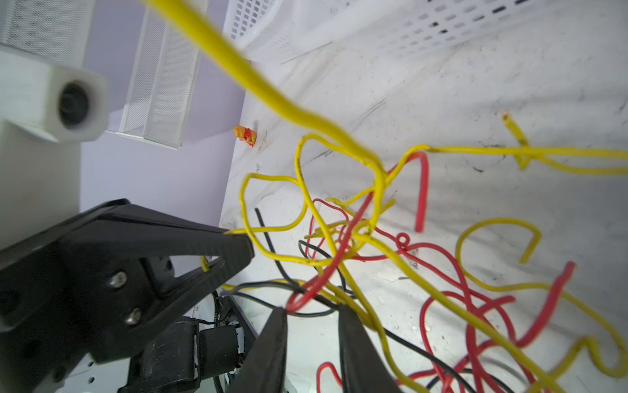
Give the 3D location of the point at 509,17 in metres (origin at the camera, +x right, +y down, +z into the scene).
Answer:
(0.129, -0.105, 0.143)

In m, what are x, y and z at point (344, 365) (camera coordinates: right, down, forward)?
(0.012, 0.059, 0.079)

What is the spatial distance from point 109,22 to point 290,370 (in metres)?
0.676

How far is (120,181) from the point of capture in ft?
1.620

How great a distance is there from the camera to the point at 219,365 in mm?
323

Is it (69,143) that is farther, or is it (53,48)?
(53,48)

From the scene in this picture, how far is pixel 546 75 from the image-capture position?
135 millimetres

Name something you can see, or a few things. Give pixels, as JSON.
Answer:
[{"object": "red cable", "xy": [307, 292]}]

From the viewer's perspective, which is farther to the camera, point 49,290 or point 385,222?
point 385,222

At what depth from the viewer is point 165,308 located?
0.117 metres

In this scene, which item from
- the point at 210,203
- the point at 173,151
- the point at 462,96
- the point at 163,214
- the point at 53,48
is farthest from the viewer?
the point at 210,203

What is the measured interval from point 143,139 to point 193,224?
1.177 feet

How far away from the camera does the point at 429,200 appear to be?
0.177 metres

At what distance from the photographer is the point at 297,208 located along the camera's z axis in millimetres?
316

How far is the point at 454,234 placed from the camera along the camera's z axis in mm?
159

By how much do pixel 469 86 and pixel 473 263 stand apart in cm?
12.2

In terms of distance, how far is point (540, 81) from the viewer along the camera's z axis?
137 millimetres

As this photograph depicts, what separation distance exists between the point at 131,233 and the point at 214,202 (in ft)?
1.792
